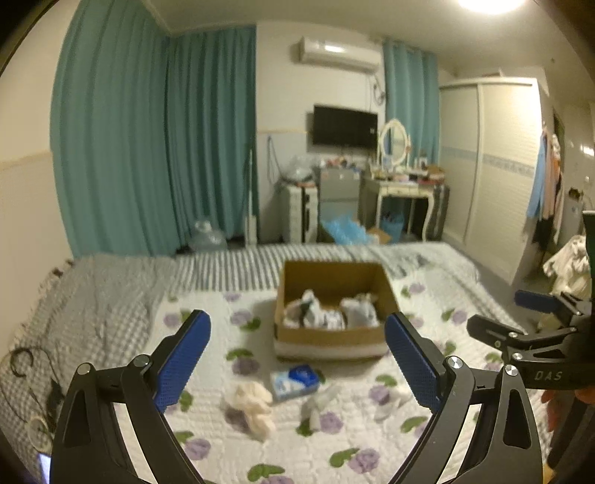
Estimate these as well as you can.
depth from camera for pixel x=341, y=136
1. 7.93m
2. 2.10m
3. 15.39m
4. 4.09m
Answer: 2.
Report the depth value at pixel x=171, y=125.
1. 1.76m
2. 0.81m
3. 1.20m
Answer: 1.
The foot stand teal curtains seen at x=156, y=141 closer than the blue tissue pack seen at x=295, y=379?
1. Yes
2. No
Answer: 2.
